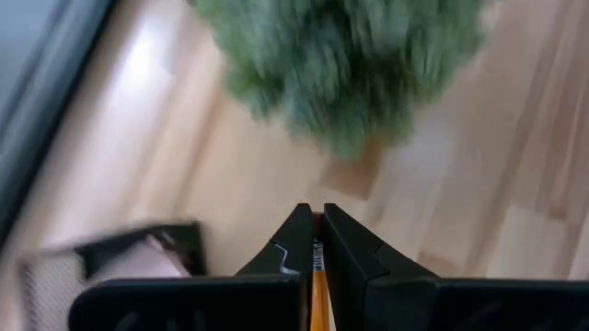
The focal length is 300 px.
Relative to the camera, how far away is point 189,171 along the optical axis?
0.24m

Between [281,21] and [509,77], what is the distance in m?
0.18

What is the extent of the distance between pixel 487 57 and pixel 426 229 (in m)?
0.13

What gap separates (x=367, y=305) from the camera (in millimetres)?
59

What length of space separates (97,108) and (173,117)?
0.253ft

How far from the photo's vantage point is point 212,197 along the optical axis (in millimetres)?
233

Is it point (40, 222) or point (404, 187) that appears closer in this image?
point (404, 187)

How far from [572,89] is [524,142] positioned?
0.157 ft

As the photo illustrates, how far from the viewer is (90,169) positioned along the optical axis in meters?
0.26

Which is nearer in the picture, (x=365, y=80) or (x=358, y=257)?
(x=358, y=257)

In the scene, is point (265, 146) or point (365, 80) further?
point (265, 146)

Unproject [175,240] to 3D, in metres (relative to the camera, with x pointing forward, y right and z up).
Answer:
(0.210, -0.086, -0.051)

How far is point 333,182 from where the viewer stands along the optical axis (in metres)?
0.22

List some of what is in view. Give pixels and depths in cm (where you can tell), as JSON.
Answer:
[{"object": "plant", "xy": [340, 64], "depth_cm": 11.5}, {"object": "pencil", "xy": [317, 285]}]

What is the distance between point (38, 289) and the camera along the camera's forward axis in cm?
19.6

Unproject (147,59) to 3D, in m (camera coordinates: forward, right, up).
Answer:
(0.263, -0.133, 0.097)

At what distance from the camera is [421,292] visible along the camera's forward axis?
3.9cm

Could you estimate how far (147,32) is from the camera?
0.879 feet
